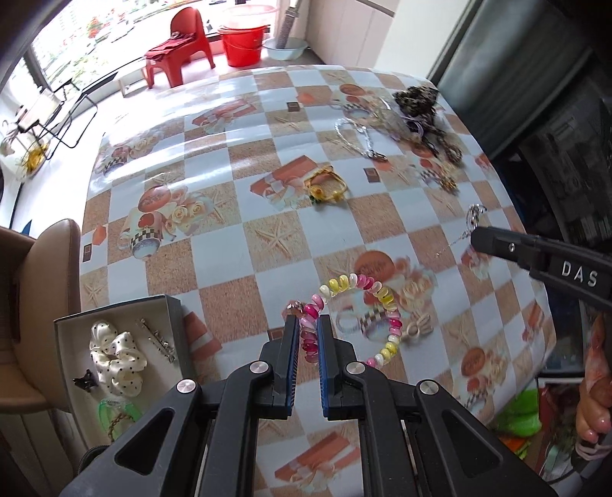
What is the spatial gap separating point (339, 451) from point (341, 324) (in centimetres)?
15.2

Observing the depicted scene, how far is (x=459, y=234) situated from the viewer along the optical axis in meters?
0.298

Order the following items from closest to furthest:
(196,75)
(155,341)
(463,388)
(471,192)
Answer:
1. (155,341)
2. (463,388)
3. (471,192)
4. (196,75)

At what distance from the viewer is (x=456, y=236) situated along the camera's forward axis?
0.297 meters

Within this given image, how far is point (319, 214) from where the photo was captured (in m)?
0.277

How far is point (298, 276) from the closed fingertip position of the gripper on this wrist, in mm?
124

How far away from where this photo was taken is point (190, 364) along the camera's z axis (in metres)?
0.204

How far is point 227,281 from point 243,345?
7.0 cm

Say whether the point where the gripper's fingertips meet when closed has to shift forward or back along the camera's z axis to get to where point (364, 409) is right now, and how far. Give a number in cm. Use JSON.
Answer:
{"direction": "back", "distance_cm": 6.9}

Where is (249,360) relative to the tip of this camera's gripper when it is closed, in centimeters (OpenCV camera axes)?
(-6.1, 6.7, 9.1)

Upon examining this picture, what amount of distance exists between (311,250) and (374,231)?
8.3 centimetres

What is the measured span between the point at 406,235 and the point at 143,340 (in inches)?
13.41

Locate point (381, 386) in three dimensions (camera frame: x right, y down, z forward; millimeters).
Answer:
(23, 40, 64)

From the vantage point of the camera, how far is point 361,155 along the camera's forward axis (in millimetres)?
313

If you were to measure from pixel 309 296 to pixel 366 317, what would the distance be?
67 millimetres

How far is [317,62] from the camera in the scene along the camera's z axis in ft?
3.974

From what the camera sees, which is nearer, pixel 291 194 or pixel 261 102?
pixel 291 194

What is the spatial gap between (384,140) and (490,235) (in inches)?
10.70

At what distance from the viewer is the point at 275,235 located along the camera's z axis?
0.263 meters

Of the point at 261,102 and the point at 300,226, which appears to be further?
the point at 261,102

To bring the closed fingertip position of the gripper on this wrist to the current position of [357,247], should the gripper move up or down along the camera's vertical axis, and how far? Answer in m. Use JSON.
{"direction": "up", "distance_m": 0.051}

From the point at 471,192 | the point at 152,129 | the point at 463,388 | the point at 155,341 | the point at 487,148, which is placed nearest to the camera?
the point at 155,341

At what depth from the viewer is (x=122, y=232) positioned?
23.9 cm

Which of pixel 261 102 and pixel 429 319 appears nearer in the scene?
pixel 429 319

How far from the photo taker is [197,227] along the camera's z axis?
0.836ft

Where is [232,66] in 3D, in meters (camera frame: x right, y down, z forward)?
(-0.527, -1.344, 1.153)

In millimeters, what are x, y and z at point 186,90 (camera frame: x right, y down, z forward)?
(-230, -322, 312)
